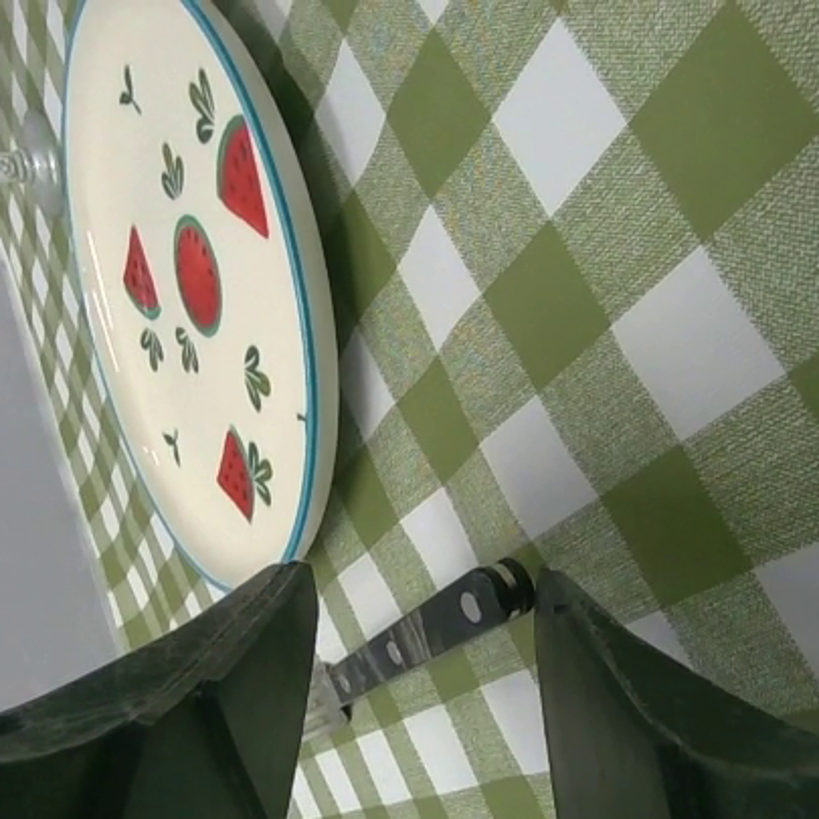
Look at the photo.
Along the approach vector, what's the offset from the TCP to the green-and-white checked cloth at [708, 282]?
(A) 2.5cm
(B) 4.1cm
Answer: A
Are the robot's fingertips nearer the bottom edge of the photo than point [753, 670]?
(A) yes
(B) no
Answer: B
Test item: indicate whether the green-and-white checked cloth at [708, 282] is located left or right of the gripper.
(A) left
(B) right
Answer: B
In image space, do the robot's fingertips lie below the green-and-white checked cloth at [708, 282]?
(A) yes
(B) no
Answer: A
